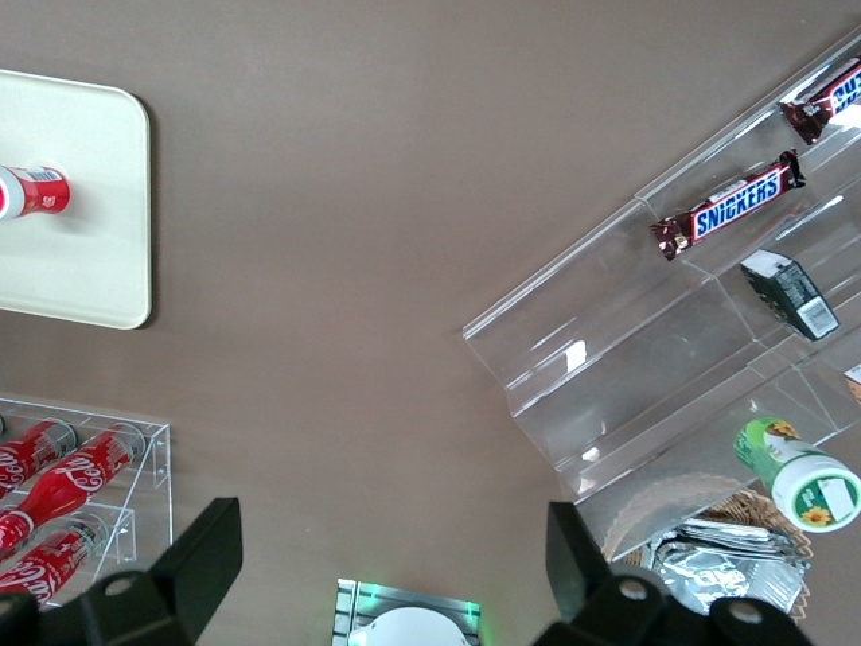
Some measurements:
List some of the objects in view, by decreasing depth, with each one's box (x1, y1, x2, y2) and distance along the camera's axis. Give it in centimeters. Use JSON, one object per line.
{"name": "clear plastic bin", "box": [464, 28, 861, 554], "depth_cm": 59.9}
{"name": "chocolate bar", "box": [650, 149, 806, 260], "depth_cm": 50.1}

